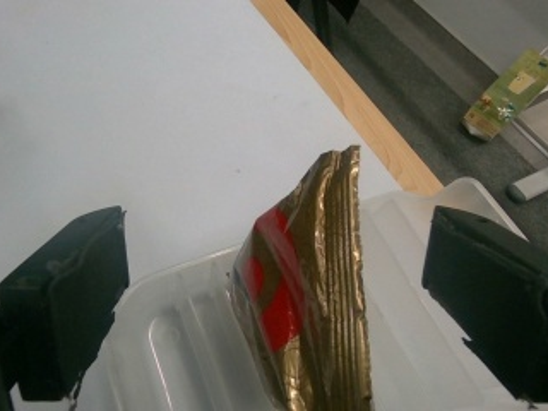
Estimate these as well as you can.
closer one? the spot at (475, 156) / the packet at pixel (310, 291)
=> The packet at pixel (310, 291).
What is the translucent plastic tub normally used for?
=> Holding or storing things
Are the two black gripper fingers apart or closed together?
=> The two black gripper fingers are apart.
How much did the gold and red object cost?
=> Can't tell from the photo
